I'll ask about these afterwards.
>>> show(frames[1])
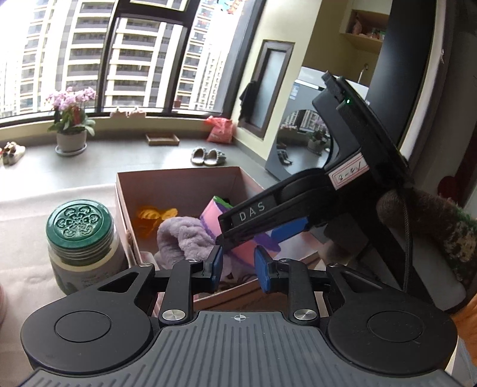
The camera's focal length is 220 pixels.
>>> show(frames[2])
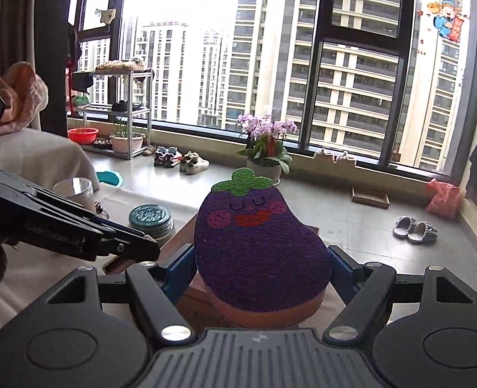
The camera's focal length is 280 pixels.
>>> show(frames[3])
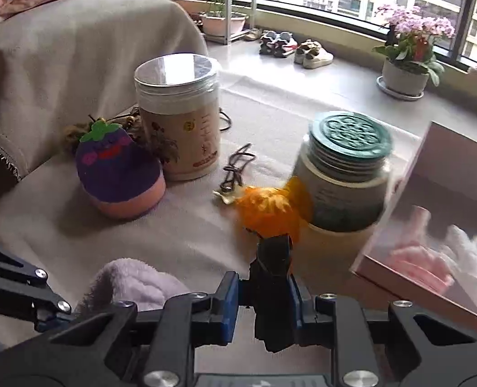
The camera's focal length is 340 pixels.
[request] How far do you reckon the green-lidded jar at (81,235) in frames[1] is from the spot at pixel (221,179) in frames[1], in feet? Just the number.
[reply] 0.8
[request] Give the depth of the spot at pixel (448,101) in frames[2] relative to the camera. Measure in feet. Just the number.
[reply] 5.7
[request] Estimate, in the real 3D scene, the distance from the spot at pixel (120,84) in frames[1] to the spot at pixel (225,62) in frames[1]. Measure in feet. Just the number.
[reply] 3.6
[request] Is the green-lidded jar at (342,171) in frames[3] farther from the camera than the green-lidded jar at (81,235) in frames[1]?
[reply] yes
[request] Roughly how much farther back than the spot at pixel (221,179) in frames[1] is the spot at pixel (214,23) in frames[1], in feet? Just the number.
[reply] 4.5
